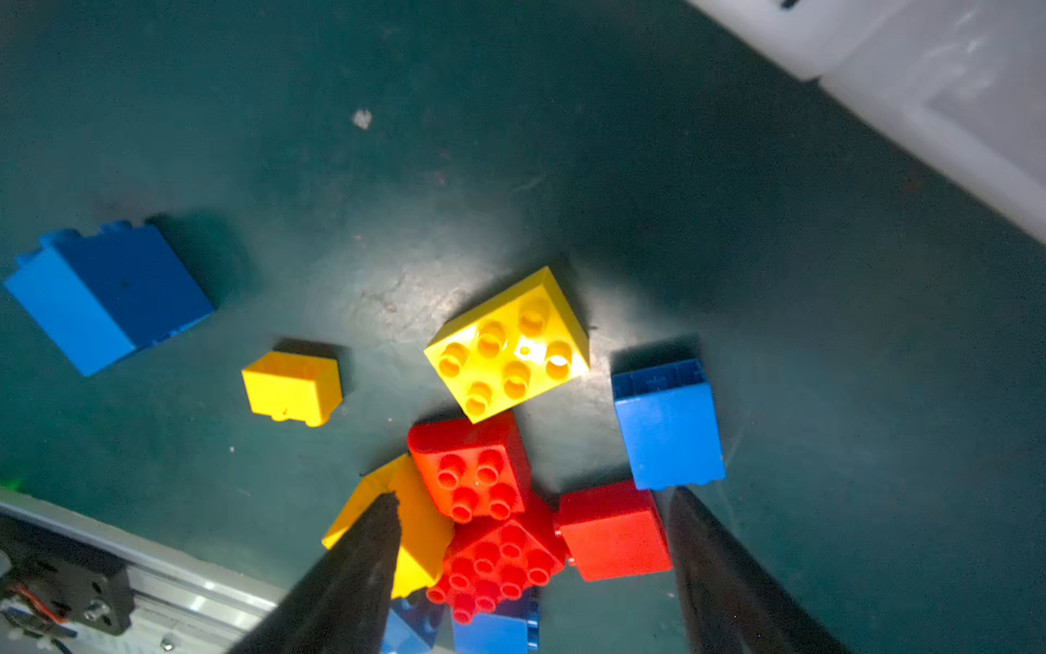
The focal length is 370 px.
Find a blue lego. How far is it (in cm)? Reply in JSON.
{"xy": [662, 398], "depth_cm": 12.5}
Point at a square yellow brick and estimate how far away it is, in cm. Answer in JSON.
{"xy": [292, 385], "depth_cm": 14.5}
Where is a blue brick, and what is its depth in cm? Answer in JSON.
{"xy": [503, 632], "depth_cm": 18.1}
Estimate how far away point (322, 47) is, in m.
0.12
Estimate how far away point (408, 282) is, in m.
0.14
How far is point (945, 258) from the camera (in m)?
0.11
